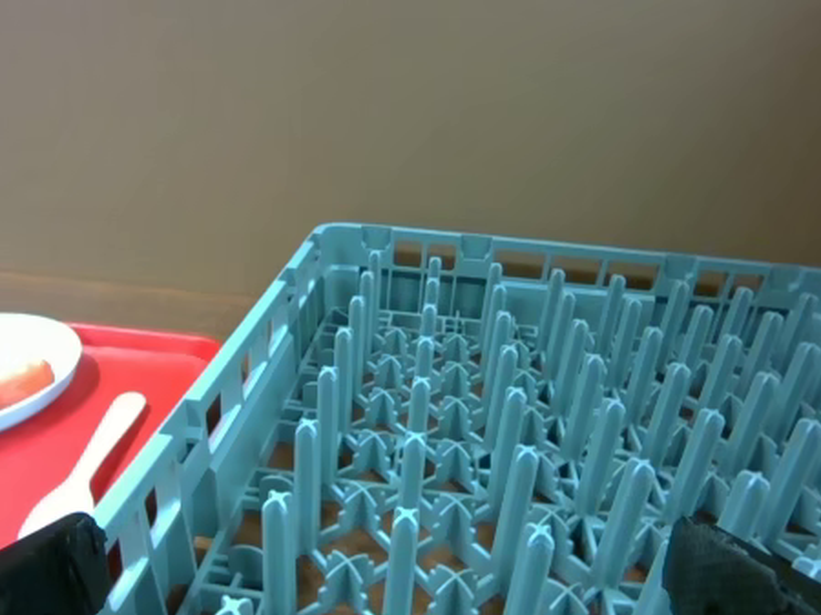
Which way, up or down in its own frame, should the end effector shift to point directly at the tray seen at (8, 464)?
down
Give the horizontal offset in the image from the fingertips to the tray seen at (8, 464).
left 24.1 cm
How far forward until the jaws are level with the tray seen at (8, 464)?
23.0 cm
